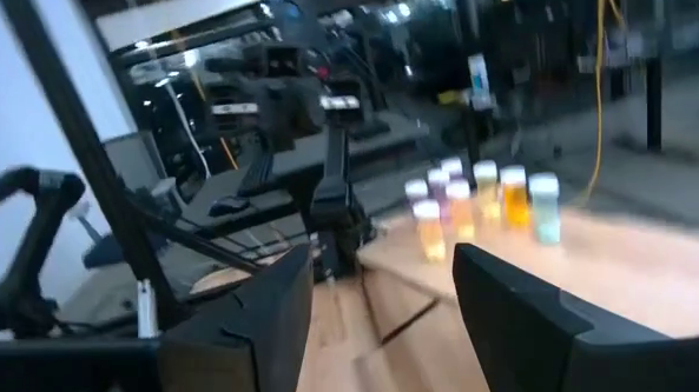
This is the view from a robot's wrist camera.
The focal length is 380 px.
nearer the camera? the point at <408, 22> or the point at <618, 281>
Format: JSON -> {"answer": "point at <618, 281>"}
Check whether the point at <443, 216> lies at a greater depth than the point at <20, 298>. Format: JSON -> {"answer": false}
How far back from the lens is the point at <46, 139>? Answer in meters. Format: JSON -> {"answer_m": 2.6}
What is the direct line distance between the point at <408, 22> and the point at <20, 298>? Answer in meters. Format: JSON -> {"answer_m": 3.5}
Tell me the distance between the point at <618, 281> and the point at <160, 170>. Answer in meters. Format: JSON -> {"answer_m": 2.8}
